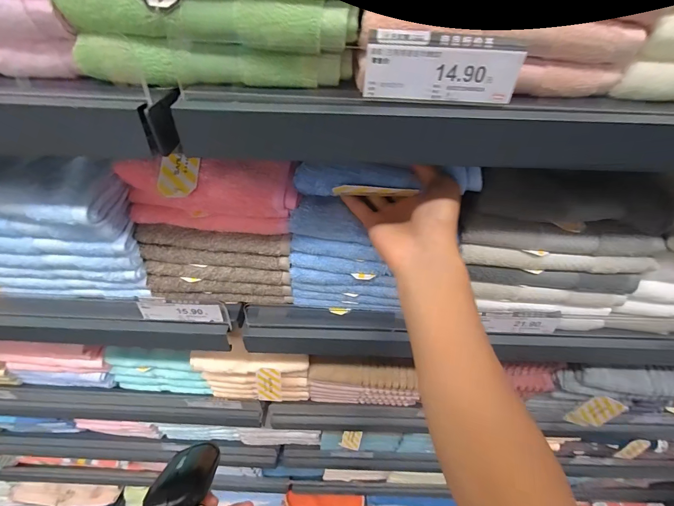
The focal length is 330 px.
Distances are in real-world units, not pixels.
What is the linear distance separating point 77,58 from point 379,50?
211 mm

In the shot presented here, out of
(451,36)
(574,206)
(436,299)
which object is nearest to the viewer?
(451,36)

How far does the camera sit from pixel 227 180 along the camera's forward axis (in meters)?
0.34

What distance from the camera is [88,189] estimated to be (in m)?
0.32

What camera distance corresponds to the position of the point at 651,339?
413 millimetres

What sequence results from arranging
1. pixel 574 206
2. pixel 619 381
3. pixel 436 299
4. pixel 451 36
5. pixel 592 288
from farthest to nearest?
pixel 619 381, pixel 592 288, pixel 574 206, pixel 436 299, pixel 451 36

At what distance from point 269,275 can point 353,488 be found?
92.6 cm

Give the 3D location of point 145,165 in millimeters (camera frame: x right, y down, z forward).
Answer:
(-202, -92, 344)

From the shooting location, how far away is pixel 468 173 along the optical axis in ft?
1.03

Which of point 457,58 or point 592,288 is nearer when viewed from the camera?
point 457,58

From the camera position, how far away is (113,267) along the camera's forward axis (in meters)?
0.39

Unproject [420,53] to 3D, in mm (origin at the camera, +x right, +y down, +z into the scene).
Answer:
(53, -126, 207)

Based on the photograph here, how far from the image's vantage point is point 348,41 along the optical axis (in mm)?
216

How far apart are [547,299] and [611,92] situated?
230 mm

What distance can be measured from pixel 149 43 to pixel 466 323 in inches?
12.39

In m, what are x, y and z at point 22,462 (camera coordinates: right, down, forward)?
(-0.912, 0.606, 0.945)

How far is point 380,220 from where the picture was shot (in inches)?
13.39

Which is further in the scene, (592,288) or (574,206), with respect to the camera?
(592,288)

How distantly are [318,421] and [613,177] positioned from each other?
0.59m

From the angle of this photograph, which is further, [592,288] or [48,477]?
[48,477]

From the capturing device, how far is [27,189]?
1.059 ft

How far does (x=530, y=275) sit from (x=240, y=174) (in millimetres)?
338

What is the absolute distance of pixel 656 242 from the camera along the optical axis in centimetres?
33.8
